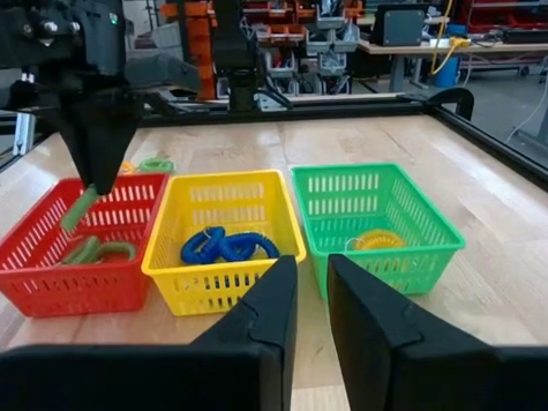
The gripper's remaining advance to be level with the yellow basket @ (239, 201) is 26.2 centimeters.
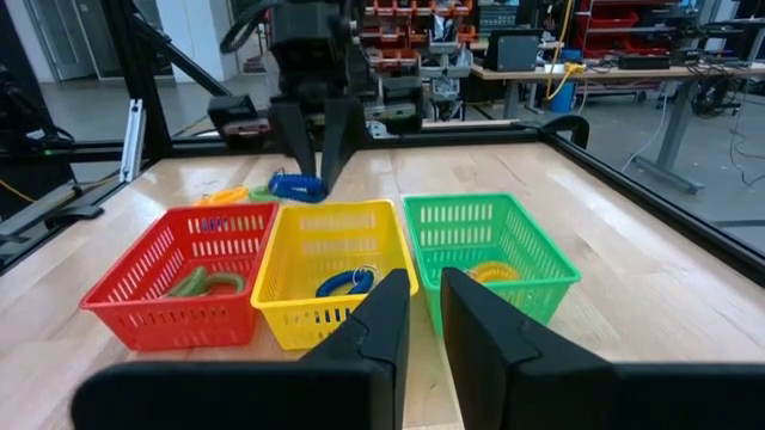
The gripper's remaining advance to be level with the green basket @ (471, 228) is 27.2 centimeters.
